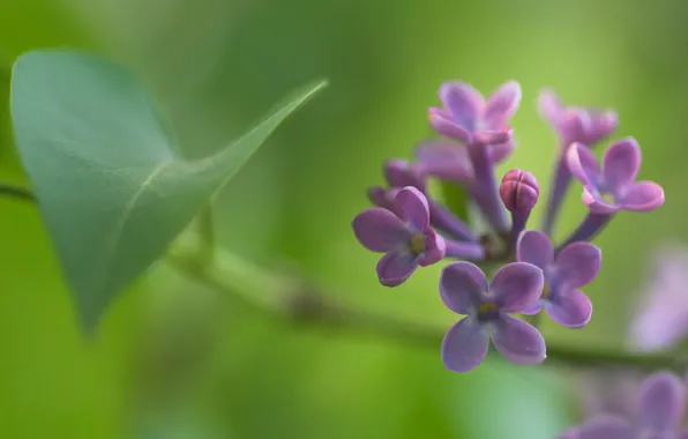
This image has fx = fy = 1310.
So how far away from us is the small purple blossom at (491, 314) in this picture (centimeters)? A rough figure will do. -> Looks like 15 cm.
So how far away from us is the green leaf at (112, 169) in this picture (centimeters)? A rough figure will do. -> Looks like 14 cm.
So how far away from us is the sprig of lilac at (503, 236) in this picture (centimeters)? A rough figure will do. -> Looks like 17 cm.
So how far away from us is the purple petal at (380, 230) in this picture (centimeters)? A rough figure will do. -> Looks like 15 cm.
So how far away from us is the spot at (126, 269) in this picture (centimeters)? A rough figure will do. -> Looks like 13 cm.
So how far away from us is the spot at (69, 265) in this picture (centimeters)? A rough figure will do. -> Looks like 13 cm.
